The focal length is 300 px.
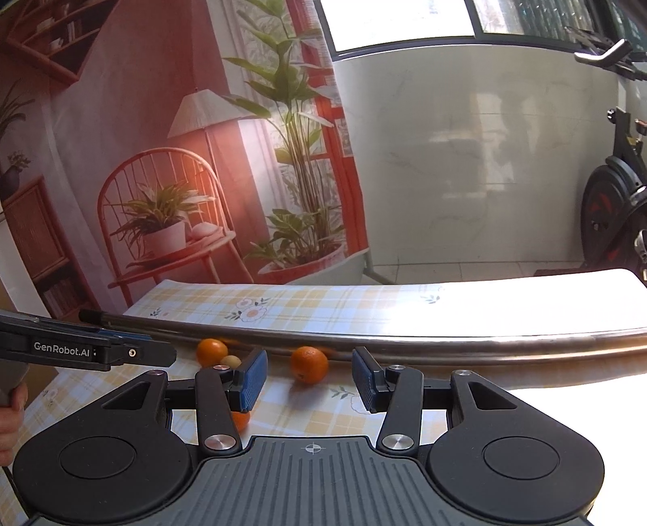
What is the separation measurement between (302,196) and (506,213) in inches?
34.80

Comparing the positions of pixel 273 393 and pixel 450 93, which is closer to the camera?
pixel 273 393

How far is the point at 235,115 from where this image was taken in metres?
0.81

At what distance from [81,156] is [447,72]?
4.341 feet

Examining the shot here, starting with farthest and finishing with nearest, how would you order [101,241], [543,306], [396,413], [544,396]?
[101,241], [543,306], [544,396], [396,413]

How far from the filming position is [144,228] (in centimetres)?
82.3

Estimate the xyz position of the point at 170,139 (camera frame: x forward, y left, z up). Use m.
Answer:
(0.758, 0.416, 0.426)

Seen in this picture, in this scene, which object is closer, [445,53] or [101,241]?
[101,241]

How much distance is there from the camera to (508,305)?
0.998ft

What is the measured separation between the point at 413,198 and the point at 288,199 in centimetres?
56.9

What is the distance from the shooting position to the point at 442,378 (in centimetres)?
24.9

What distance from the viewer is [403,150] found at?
1.12m

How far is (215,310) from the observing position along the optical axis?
45.7 centimetres

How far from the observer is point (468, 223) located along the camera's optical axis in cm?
118.2

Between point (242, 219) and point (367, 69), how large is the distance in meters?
0.80

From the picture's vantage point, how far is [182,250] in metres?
0.90

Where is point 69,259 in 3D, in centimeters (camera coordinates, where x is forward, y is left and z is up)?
(73.4, 76.4, 7.4)

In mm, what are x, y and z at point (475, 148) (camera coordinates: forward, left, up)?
(1008, -672, 547)

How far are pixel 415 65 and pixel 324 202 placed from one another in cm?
69.2

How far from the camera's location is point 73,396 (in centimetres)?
32.4

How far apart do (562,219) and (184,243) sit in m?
1.53

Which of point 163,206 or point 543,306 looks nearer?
point 543,306

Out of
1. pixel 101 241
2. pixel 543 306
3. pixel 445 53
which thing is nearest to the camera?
pixel 543 306
